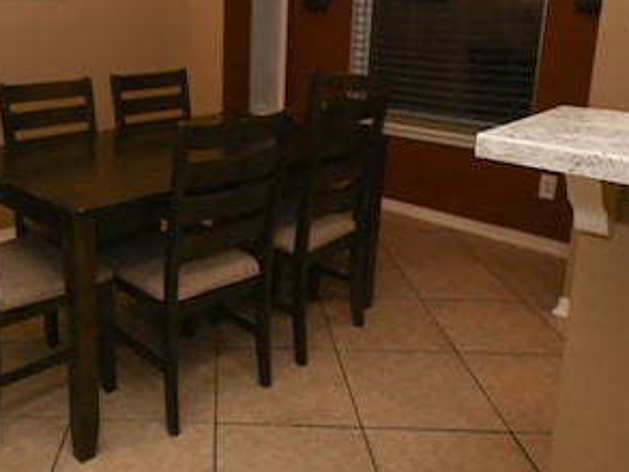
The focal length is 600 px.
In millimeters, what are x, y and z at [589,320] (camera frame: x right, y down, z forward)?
(532, 155, 1385)

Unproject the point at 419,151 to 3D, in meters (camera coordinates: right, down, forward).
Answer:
(0.62, -0.55, 3.86)

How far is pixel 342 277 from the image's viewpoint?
101 inches

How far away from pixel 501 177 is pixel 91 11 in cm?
246

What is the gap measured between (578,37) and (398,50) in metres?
1.01

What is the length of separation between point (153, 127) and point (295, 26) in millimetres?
1875

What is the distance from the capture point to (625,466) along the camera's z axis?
4.70 ft

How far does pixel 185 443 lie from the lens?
73.2 inches

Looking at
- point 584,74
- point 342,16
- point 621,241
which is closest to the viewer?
point 621,241

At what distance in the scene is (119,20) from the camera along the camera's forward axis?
319cm

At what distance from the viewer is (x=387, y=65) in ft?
12.7

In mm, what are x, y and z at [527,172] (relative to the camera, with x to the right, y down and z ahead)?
(1097, -370, 3491)

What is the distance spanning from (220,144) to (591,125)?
85 centimetres

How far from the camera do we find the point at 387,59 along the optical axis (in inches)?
151

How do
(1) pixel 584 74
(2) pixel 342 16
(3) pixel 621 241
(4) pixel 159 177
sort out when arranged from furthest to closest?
(2) pixel 342 16 > (1) pixel 584 74 > (4) pixel 159 177 > (3) pixel 621 241

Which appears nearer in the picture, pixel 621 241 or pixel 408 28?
pixel 621 241

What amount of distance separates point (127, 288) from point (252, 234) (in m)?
0.43

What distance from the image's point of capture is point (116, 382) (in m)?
2.07

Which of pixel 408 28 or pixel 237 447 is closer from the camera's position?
pixel 237 447

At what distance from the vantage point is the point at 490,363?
246 cm

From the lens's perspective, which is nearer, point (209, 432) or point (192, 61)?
point (209, 432)

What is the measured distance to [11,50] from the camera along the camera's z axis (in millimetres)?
2742

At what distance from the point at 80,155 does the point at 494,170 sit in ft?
7.87
